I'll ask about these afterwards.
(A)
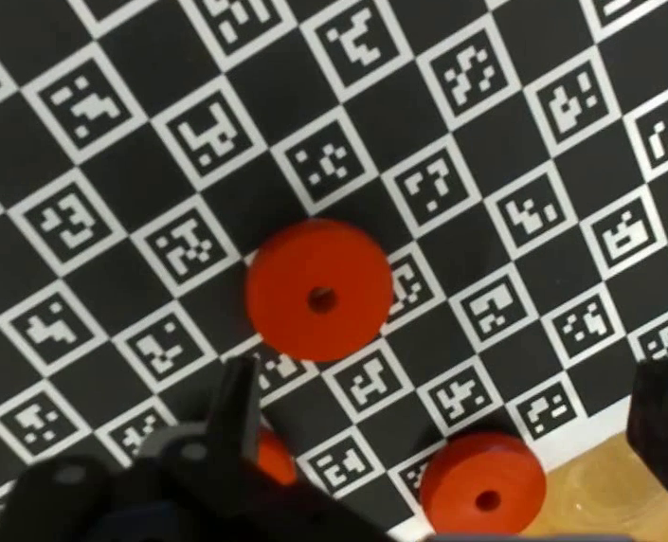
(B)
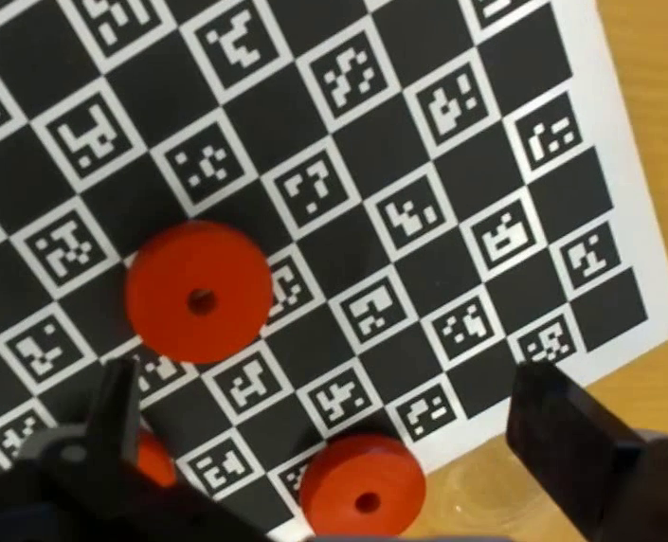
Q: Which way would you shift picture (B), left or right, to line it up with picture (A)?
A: right
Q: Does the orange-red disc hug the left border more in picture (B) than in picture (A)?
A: yes
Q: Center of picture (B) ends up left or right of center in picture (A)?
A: right
